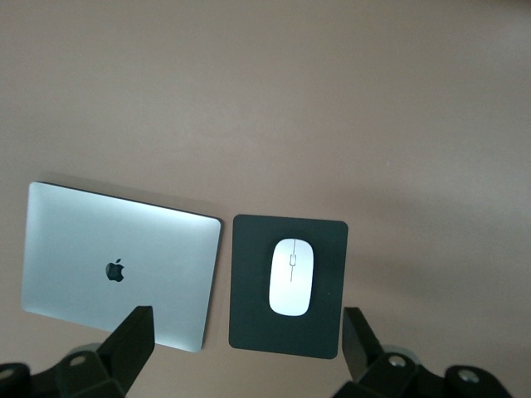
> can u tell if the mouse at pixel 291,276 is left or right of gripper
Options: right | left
right
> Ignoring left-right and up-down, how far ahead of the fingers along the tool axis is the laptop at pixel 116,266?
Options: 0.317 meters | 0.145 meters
0.317 meters
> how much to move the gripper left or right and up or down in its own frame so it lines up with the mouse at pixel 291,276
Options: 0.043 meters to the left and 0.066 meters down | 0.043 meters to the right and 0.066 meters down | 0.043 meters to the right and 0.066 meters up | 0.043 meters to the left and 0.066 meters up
0.043 meters to the right and 0.066 meters down
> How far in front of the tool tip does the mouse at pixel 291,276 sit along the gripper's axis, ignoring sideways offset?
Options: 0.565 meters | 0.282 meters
0.282 meters
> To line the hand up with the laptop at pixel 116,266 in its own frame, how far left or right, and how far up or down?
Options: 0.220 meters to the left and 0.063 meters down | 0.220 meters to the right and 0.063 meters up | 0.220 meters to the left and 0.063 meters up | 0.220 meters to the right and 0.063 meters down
0.220 meters to the left and 0.063 meters down
